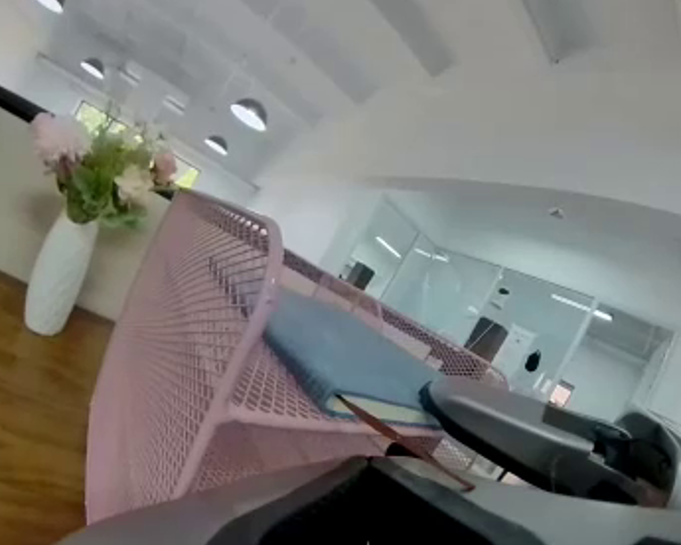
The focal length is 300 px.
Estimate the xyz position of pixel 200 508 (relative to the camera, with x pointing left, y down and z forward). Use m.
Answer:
(0.038, 0.059, 0.059)

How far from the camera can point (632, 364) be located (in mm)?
2270

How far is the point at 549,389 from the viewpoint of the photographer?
253.2 cm

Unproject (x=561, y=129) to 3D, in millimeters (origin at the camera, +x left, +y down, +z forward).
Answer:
(-1445, -1009, 1629)

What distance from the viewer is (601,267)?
8.187ft

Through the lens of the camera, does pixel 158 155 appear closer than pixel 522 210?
Yes

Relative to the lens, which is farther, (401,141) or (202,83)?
(202,83)

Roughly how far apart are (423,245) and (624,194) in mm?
2937

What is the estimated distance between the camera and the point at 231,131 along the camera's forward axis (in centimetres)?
521.5

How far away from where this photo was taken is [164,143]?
0.374m

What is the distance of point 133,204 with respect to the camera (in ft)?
1.144

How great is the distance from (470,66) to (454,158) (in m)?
1.352

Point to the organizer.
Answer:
(178, 382)

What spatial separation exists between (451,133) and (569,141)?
1051 mm

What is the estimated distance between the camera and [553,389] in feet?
8.218

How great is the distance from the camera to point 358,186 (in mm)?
3494

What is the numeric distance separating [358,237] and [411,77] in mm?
2041

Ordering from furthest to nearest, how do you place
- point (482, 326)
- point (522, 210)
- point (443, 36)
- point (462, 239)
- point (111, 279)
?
point (462, 239) > point (522, 210) > point (443, 36) > point (482, 326) > point (111, 279)
